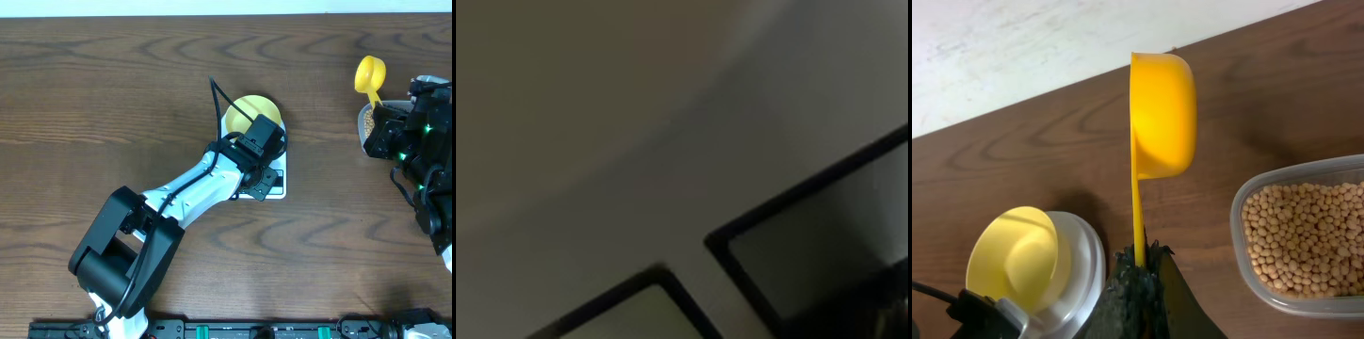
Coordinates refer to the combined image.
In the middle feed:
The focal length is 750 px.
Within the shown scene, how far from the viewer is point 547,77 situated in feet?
0.25

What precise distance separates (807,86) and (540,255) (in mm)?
37

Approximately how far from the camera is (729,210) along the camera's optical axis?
90 millimetres

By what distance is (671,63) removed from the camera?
0.252 feet

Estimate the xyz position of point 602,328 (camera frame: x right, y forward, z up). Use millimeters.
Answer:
(-9, 97, -19)

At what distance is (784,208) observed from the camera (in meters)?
0.09

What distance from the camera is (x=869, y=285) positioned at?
0.296ft

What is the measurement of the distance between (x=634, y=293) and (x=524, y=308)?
0.01m

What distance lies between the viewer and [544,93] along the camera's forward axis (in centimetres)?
7.8

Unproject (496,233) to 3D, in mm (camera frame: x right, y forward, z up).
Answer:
(-20, 94, -7)

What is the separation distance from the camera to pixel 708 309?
95 millimetres

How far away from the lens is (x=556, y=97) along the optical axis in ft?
0.26

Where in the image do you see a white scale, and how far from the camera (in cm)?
(694, 29), 7.5 cm
